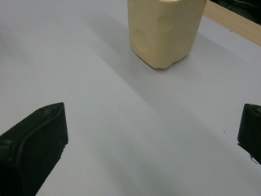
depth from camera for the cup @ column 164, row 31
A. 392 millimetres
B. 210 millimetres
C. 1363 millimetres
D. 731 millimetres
B.
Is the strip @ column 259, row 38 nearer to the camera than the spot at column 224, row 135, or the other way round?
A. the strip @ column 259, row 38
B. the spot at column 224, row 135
B.
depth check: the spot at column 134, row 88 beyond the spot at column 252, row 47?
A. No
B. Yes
A.
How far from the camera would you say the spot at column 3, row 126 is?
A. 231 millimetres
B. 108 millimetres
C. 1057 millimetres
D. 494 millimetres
A.
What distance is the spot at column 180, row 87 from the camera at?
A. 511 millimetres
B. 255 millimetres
B.
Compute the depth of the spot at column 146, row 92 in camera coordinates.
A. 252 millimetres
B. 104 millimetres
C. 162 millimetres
A.
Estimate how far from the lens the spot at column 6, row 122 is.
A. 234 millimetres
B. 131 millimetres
A.
